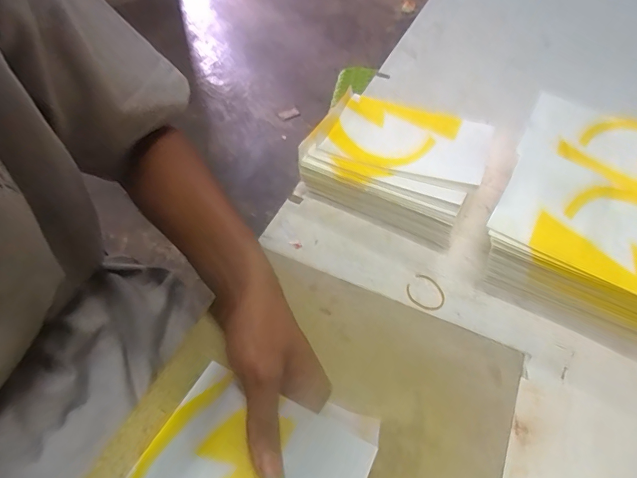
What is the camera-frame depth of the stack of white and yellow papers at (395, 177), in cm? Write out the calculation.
Opposite edges: (318, 123), (471, 190)
Actual size across the line of sight ≈ 19.2 cm
Size in the image = √((471 - 318)² + (190 - 123)²) = 167 px
Focal length ≈ 400 px
Distance from the camera = focal length × actual size / size in the image = 400 × 19.2 / 167 = 46.0 cm
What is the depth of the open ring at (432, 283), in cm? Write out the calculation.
Opposite edges: (409, 283), (438, 309)
Actual size across the line of sight ≈ 3.9 cm
Size in the image = √((438 - 409)² + (309 - 283)²) = 39 px
Distance from the camera = focal length × actual size / size in the image = 400 × 3.9 / 39 = 40.0 cm
